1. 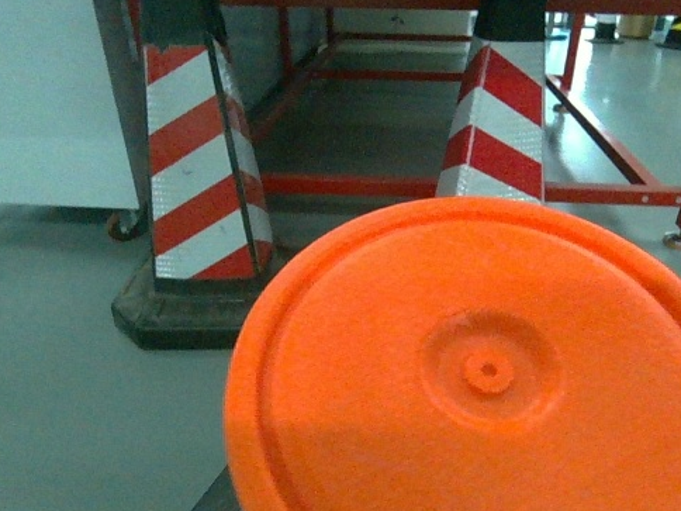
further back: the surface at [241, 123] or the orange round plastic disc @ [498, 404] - The surface at [241, 123].
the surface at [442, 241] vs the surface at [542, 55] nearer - The surface at [442, 241].
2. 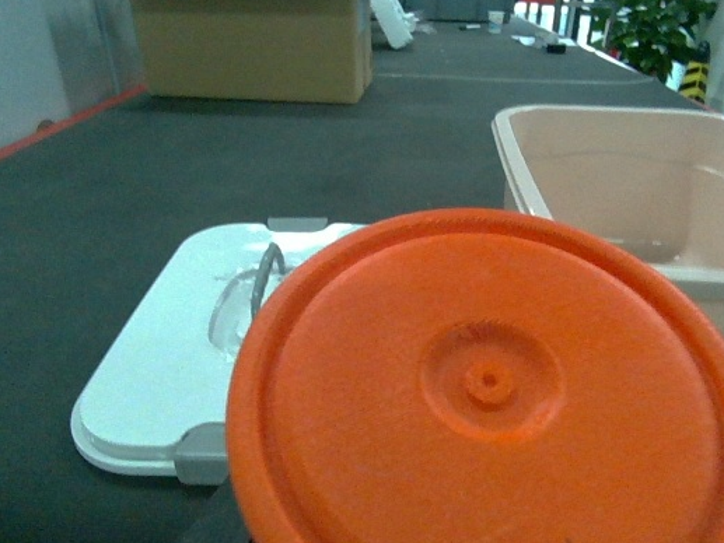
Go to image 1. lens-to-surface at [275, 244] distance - 1246 mm.
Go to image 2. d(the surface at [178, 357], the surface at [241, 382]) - 390 mm.
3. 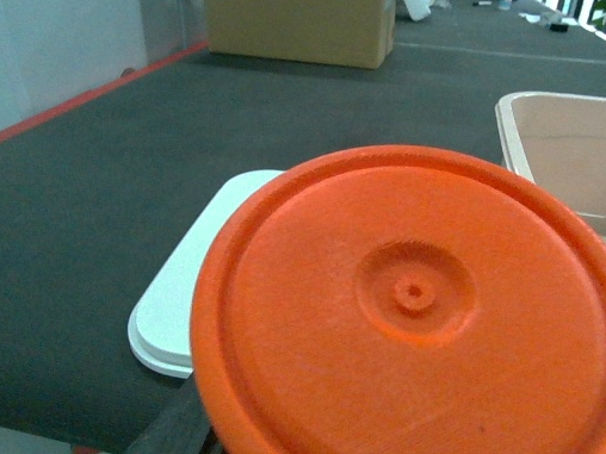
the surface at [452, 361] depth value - 63 mm.
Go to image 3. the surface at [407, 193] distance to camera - 66 mm.
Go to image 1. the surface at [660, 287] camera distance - 62 mm.
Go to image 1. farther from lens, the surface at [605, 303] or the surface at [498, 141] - The surface at [498, 141].
